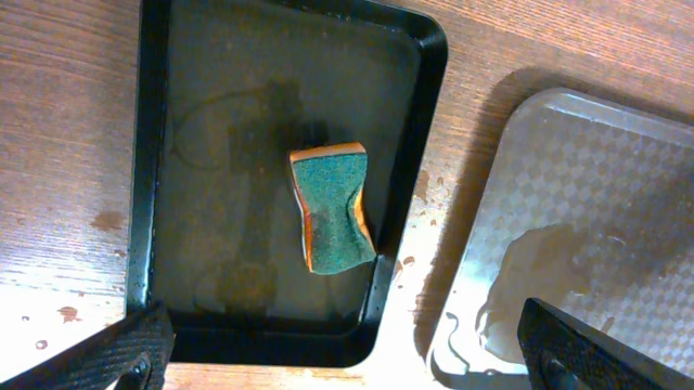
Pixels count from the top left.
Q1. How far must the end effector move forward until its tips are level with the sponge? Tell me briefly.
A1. About 15.8 cm.

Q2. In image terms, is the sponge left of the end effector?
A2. Yep.

